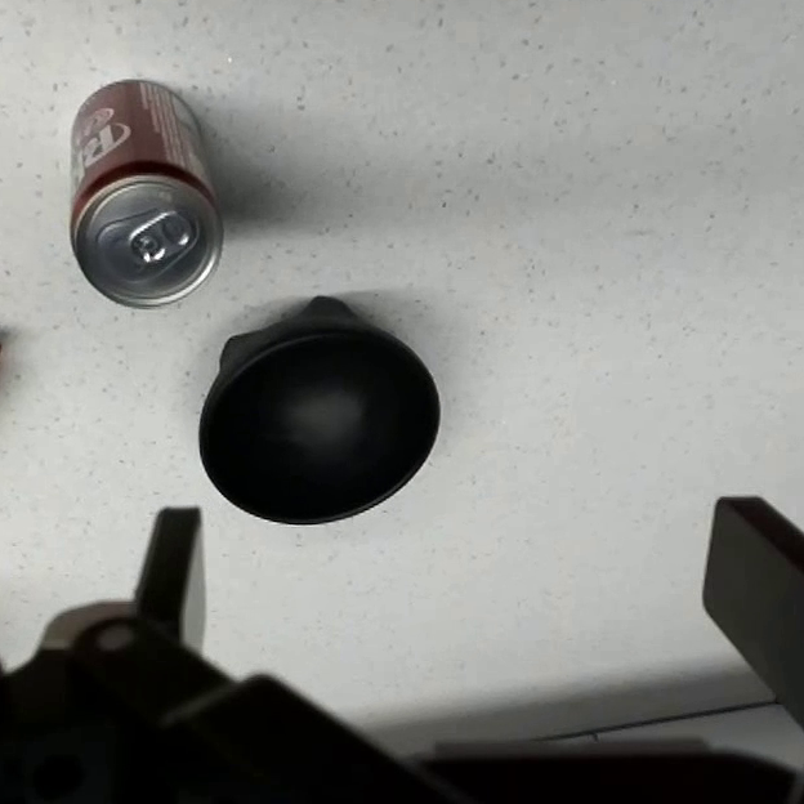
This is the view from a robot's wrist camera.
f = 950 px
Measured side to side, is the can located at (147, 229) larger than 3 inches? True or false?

false

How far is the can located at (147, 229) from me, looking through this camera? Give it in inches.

~13.4 inches

